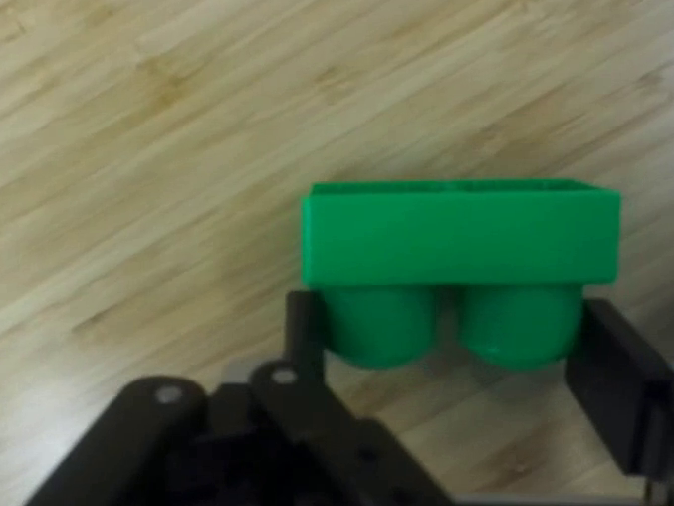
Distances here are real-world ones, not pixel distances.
how far apart pixel (127, 166) and pixel (579, 261)
Round it. Answer in a sentence.
They're about 4 inches apart.
Which is the closer of the two, pixel (74, 210) or pixel (579, 261)? Answer in a sentence.
That's pixel (579, 261).
What is the depth value of pixel (297, 39)? Round it. Tell me briefly.
Close to 7 inches.
Quick one: depth of pixel (210, 95)? Round it. Tell me briefly.
7 inches or so.
the depth at pixel (99, 390)? Round it. Tell me briefly.
7 inches, roughly.
Distance between pixel (74, 210) and pixel (297, 39) please
Round it. Answer in a sentence.
It comes to 3 inches.
